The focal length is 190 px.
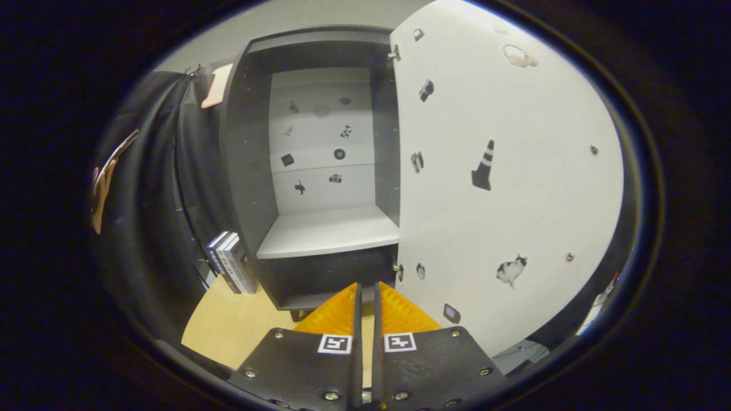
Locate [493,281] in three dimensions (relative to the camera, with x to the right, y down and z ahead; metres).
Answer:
(0.152, 0.098, 0.182)

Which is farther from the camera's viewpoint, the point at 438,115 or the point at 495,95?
the point at 438,115

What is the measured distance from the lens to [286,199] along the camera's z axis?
23.54 inches

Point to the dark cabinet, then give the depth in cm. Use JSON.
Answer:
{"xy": [245, 171], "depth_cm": 34.1}

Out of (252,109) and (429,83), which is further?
(252,109)

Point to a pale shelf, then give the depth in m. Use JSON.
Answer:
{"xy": [328, 234], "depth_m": 0.447}

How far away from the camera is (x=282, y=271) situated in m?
0.479

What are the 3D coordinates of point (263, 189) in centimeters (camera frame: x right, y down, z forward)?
(-30.0, -7.6, 46.0)

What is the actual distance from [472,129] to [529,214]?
13.4cm

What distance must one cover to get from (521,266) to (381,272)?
1.494 feet

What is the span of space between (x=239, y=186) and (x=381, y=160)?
15.97 inches

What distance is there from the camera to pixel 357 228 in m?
0.479

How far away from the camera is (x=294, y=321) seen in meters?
0.449

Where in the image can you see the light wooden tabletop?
(228,325)

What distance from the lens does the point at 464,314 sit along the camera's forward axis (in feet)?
0.750

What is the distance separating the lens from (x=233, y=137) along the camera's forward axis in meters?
0.266

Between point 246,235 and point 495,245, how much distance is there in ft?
1.367

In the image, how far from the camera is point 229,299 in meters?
0.489

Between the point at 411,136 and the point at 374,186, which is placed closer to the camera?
the point at 411,136

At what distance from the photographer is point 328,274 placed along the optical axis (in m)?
0.545

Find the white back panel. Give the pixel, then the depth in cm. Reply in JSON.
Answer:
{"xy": [322, 137], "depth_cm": 56.0}
